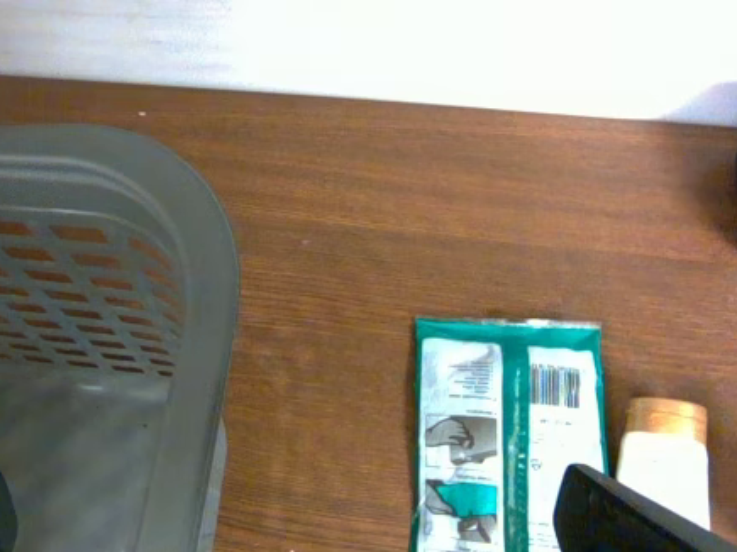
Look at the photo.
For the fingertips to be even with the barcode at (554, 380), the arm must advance twenty-eight centimetres.
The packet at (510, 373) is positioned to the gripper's right.
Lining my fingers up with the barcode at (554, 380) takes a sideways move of twenty centimetres right.
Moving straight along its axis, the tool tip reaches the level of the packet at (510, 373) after twenty-nine centimetres.
